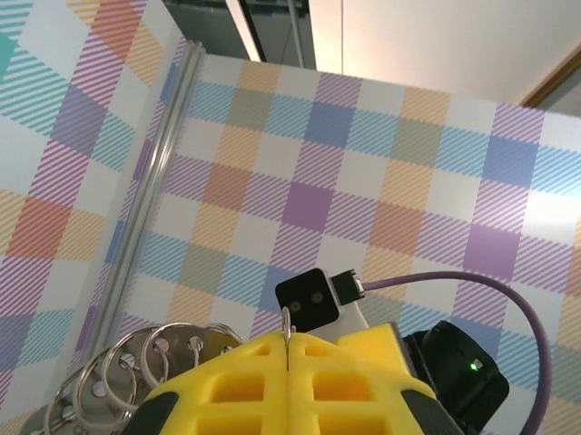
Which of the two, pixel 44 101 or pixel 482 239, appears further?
pixel 482 239

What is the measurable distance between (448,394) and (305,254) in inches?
17.59

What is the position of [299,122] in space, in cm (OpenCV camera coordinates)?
(2.8, -19.8, 73.7)

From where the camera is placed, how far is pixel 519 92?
2.321 meters

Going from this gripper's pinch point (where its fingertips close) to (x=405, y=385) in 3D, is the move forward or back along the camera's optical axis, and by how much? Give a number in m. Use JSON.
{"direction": "back", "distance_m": 0.028}

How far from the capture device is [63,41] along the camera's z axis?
1.601 feet

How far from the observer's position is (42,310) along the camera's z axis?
57.3 centimetres

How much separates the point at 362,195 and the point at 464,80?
7.005ft

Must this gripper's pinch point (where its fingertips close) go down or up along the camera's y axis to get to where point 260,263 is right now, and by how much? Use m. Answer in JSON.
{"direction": "down", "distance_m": 0.053}

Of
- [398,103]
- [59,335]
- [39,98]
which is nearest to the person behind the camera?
[39,98]

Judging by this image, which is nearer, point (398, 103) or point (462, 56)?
point (398, 103)

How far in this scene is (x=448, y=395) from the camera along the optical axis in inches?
10.36

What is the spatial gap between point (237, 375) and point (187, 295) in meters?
0.688

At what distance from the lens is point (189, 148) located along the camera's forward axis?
0.767 m

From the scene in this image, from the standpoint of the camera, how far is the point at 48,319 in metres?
0.590

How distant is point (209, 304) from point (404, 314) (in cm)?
37.6

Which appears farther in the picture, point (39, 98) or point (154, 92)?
point (154, 92)

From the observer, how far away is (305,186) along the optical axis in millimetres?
717

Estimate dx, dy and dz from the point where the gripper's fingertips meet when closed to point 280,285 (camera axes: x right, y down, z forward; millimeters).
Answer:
(-5, 14, 173)

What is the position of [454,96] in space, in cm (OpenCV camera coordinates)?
(33.2, -24.1, 69.6)

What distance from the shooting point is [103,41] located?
556 mm

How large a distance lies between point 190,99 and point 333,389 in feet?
2.606

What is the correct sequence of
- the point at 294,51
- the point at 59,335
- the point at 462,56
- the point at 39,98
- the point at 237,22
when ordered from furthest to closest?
the point at 294,51, the point at 237,22, the point at 462,56, the point at 59,335, the point at 39,98

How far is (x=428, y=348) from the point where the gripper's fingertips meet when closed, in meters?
0.235

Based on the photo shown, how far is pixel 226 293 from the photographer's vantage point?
0.710m

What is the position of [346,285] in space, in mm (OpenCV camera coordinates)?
(45, 50, 263)

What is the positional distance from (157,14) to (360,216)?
1.770ft
